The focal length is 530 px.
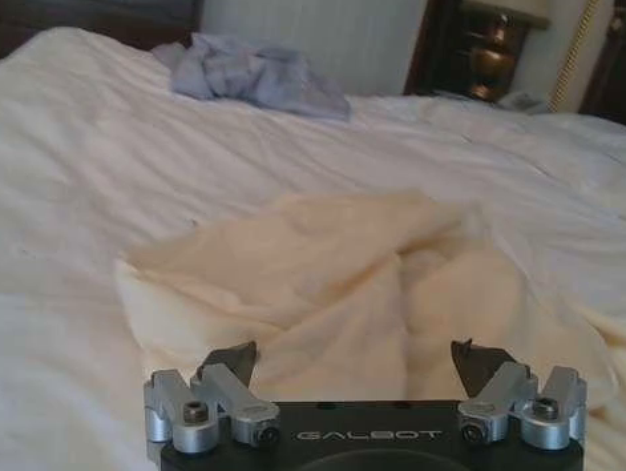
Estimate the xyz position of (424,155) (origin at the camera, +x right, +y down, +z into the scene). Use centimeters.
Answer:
(21.4, -15.4, 99.7)

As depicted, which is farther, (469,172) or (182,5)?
(182,5)

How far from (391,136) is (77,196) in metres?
0.76

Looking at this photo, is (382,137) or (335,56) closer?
(382,137)

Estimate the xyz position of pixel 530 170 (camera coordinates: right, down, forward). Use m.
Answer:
(0.419, -0.124, 0.994)

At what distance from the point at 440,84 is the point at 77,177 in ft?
11.40

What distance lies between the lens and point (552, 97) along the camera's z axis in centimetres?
245.6

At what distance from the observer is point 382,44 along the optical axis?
143.79 inches

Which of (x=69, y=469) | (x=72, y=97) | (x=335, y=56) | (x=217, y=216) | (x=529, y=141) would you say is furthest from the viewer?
(x=335, y=56)

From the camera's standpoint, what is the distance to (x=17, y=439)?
0.22 metres

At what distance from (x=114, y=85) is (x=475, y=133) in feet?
2.79

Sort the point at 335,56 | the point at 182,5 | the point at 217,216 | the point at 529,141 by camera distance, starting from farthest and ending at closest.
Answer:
the point at 335,56
the point at 182,5
the point at 529,141
the point at 217,216

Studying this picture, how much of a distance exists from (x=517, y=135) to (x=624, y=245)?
59.3 centimetres

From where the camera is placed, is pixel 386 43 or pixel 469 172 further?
pixel 386 43

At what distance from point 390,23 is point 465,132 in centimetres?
255.7

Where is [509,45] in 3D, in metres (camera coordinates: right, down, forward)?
(0.956, -0.921, 2.511)

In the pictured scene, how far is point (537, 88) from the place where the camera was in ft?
8.35

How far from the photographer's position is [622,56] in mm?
2062

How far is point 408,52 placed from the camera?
3723 millimetres

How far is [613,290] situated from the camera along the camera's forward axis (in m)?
0.54

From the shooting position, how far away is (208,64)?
1.07m

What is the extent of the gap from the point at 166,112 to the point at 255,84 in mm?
320

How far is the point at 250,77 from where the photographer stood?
3.522 feet
